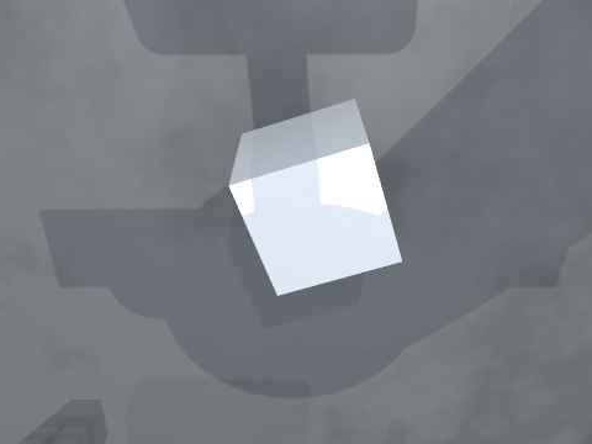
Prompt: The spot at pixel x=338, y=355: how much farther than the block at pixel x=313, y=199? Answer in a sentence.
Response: Behind the block at pixel x=313, y=199, at a greater camera distance, sits the spot at pixel x=338, y=355, by 7.4 cm.

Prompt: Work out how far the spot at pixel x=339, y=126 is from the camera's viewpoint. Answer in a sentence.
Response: The camera sees the spot at pixel x=339, y=126 at a depth of 14.0 cm.

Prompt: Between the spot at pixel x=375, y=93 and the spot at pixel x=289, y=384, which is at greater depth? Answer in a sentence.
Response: Between the spot at pixel x=289, y=384 and the spot at pixel x=375, y=93, the one that lies farther from the camera is the spot at pixel x=289, y=384.

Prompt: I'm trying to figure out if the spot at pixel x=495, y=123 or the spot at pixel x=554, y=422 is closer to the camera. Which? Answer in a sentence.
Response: Between the spot at pixel x=495, y=123 and the spot at pixel x=554, y=422, the one that comes first in depth is the spot at pixel x=495, y=123.

